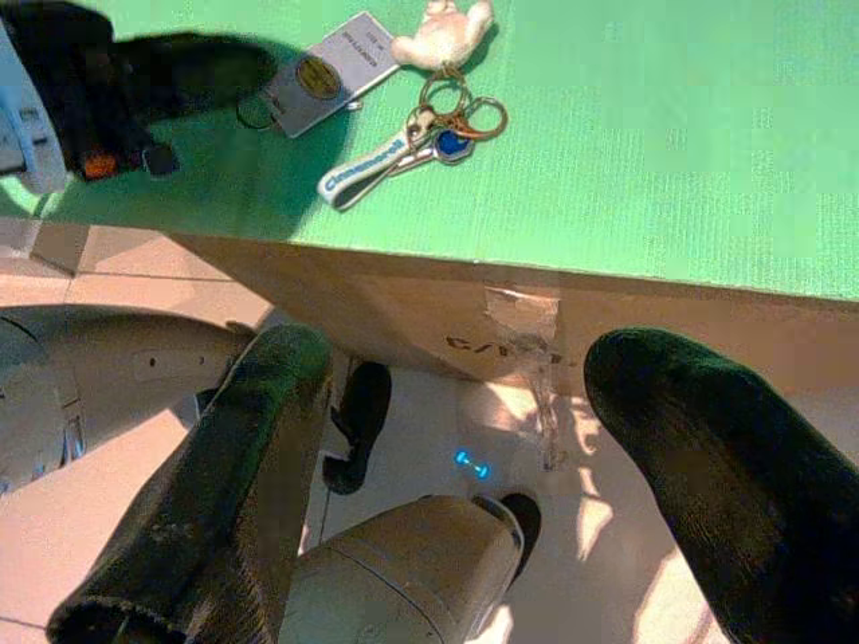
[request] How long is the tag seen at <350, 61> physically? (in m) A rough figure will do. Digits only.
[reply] 0.08
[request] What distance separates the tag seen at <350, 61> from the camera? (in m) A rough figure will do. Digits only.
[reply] 0.30
